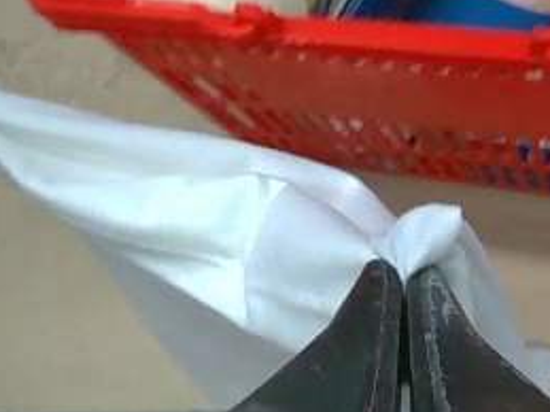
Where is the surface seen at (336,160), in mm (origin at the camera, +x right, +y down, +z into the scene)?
(46, -33, 611)

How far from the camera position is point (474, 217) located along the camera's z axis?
1.890 feet

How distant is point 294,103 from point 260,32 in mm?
123

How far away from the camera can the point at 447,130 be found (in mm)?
489

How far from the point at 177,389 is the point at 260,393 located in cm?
53.7

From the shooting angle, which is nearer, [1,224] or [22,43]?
[1,224]

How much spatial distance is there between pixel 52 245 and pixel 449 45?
0.439 m

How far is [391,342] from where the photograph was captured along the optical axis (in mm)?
103

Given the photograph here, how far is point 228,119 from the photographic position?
0.583 m

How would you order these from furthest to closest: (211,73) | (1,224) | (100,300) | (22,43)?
(22,43)
(1,224)
(100,300)
(211,73)

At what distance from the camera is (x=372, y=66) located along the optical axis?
42.8cm

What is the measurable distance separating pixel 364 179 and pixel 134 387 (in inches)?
8.73

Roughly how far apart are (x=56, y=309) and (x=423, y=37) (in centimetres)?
41.5

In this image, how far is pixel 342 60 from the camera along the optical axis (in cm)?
43.3

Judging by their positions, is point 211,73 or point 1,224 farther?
point 1,224

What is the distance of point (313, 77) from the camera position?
468 millimetres

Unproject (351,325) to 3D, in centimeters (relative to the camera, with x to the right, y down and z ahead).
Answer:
(1.0, 1.5, 10.8)

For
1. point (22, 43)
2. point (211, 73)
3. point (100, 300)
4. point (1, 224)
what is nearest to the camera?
point (211, 73)

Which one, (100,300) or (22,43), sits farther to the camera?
(22,43)

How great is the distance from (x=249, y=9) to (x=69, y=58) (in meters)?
0.430

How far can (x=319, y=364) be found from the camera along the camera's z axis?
96mm

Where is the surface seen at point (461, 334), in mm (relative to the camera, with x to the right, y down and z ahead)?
(23, 16, 103)

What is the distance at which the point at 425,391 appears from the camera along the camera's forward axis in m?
0.088
